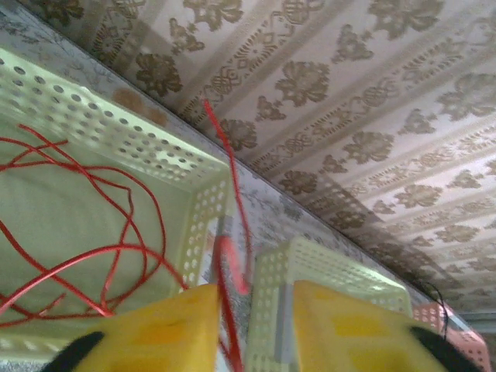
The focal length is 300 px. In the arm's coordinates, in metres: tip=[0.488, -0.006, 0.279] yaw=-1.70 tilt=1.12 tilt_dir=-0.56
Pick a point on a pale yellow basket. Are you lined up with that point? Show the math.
Pale yellow basket: pixel (52, 209)
Going straight down, the gripper lands at: (71, 334)
Error right in the image ≈ -0.044 m
Error up in the image ≈ 0.108 m
Image right, in the arm's axes = (cos(yaw), sin(yaw)) = (cos(-1.70), sin(-1.70)) = (-0.129, -0.992)
Image up, in the arm's axes = (-sin(yaw), cos(yaw)) = (0.992, -0.129)
Move = error right × image right + error up × image up = -0.044 × (-0.129, -0.992) + 0.108 × (0.992, -0.129) = (0.113, 0.030) m
Target = tip + move = (0.488, -0.006) + (0.113, 0.030) = (0.601, 0.024) m
Length of the move = √(0.113² + 0.030²) = 0.117 m
Lined up (within 0.02 m)? 0.117 ≥ 0.02, so no
